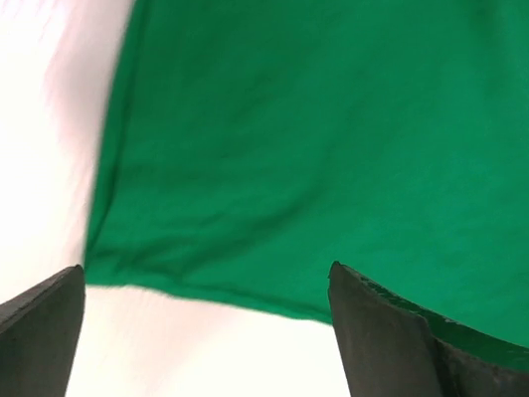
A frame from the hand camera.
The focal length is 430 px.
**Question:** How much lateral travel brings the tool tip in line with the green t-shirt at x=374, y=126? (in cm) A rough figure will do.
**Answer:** right by 8

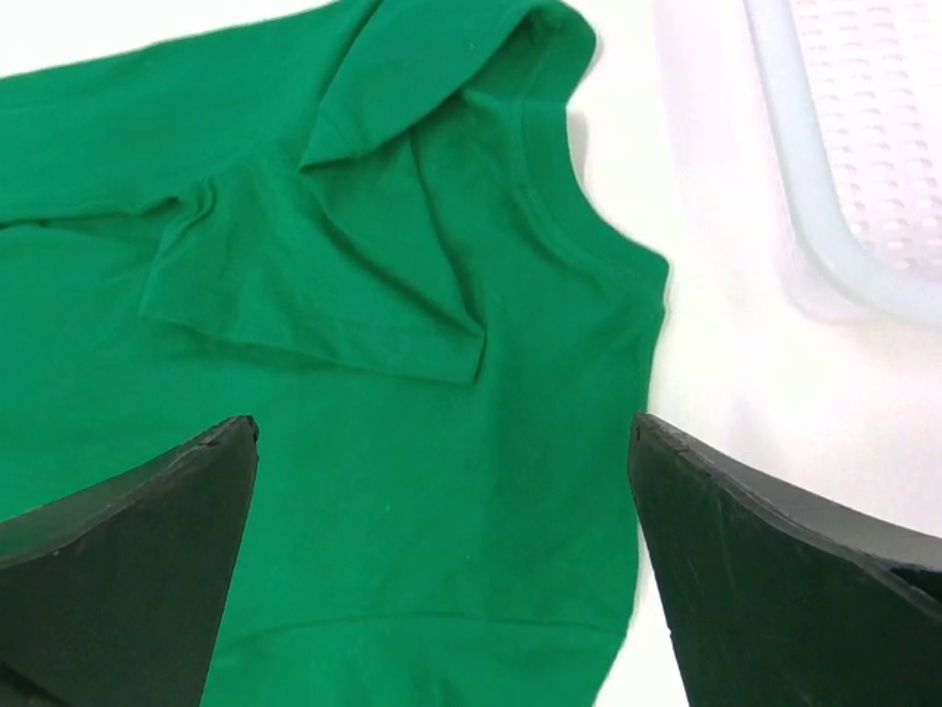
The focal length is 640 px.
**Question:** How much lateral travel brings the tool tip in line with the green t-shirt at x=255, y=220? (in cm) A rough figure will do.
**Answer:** left by 10

